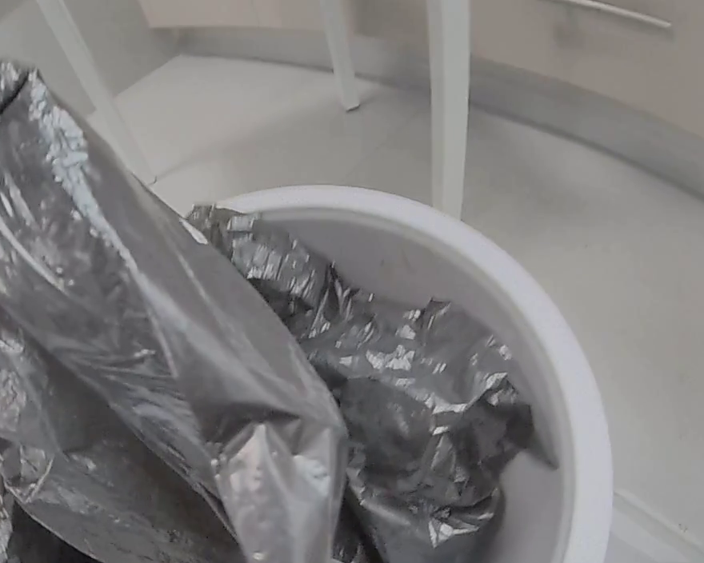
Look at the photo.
The depth of the surface at (403, 306) is 8.0 in.
The surface at (430, 298) appears at a camera distance of 7.5 in.
Measured from the camera, the surface at (556, 464) is 4.8 in away.
When the surface at (470, 365) and the surface at (579, 437) are compared by camera distance, the farther is the surface at (470, 365).
